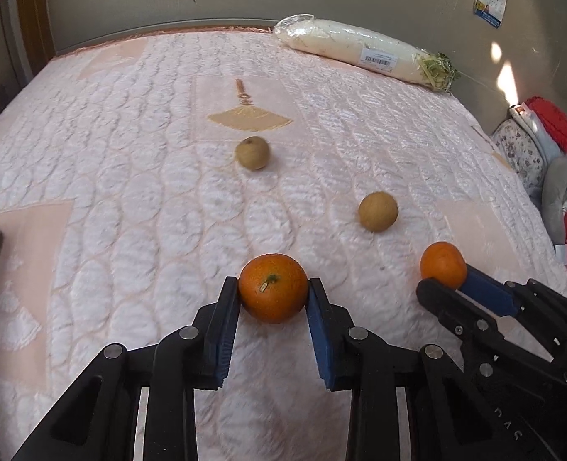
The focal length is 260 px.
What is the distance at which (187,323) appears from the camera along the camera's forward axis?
0.392 feet

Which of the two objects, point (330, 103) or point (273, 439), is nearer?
point (273, 439)

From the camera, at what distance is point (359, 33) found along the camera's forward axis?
0.959 feet

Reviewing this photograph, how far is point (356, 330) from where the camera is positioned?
0.08 metres

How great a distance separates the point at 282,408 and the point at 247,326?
4.7 cm

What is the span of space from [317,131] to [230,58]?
0.19 meters

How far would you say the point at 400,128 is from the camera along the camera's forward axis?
25.8 centimetres

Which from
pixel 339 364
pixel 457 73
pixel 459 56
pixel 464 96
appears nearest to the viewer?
pixel 339 364

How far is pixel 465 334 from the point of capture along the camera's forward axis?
0.10 m

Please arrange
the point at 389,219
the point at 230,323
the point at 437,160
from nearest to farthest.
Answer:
the point at 230,323
the point at 389,219
the point at 437,160

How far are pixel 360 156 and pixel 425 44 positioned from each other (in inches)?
29.23

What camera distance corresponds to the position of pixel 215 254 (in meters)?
0.14

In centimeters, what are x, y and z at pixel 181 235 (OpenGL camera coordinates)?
(-6.1, -0.3, -14.5)

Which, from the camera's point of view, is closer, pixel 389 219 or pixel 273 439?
pixel 273 439

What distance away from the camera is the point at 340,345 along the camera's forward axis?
0.08 meters

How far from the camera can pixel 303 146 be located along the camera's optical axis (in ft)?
0.68

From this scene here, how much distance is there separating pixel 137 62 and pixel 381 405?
42.6 cm

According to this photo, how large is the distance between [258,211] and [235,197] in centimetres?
1.8

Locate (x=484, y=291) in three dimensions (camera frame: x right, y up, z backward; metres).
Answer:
(0.129, -0.040, -0.123)

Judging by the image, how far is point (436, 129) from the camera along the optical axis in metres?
0.28

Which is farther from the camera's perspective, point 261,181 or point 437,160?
point 437,160

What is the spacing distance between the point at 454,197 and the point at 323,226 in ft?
0.50

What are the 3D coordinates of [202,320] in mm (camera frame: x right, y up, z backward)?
(-30, -34, -87)
